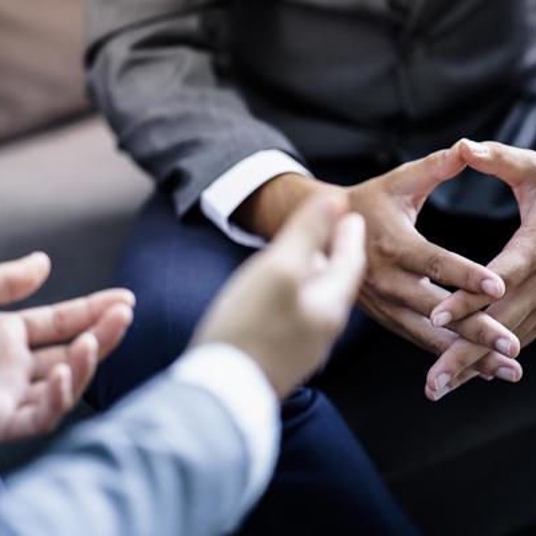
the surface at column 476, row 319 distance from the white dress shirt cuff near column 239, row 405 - 27 cm
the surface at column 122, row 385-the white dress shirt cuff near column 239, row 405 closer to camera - the white dress shirt cuff near column 239, row 405
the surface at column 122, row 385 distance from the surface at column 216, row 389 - 31 cm
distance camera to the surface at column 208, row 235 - 120 cm
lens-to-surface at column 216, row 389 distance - 84 cm
